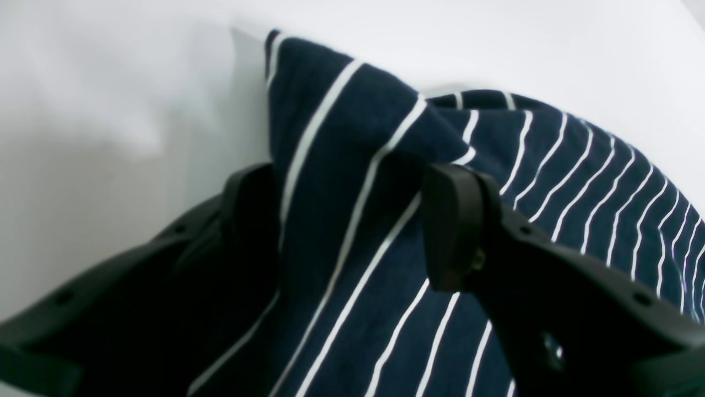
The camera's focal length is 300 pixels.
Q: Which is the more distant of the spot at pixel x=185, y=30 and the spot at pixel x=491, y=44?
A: The spot at pixel x=491, y=44
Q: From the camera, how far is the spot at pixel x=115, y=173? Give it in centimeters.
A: Approximately 10.0 centimeters
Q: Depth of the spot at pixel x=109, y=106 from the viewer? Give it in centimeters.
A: Approximately 10.2 centimeters
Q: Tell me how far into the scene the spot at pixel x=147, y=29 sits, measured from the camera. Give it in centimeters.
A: Approximately 11.0 centimeters
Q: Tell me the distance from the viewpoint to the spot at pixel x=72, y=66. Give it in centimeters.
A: Approximately 9.8 centimeters
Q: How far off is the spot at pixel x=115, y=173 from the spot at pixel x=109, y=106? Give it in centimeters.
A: Approximately 2.4 centimeters
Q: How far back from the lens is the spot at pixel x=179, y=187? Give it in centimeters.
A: Approximately 10.8 centimeters
